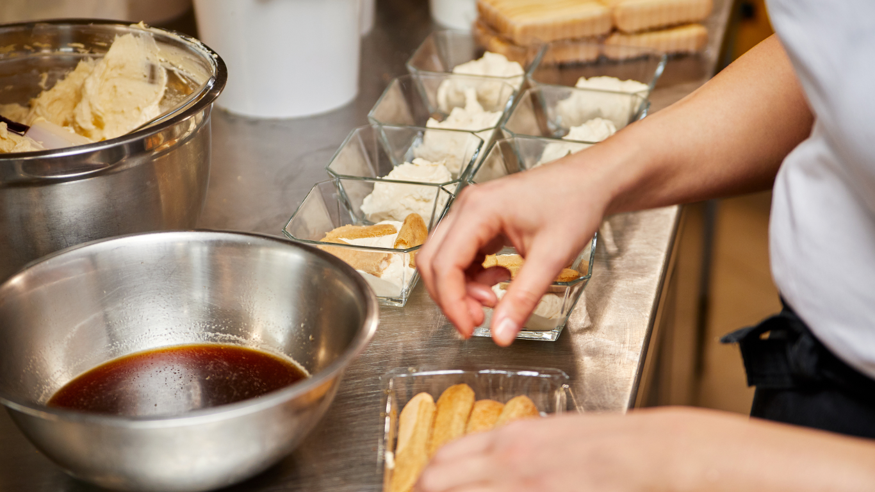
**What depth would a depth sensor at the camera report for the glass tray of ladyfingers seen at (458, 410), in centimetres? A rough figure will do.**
~68 cm

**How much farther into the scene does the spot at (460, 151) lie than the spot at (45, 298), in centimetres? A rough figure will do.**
~29 cm

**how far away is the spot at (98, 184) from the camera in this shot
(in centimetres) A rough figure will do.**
~72 cm

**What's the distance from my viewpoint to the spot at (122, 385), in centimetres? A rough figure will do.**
~68 cm

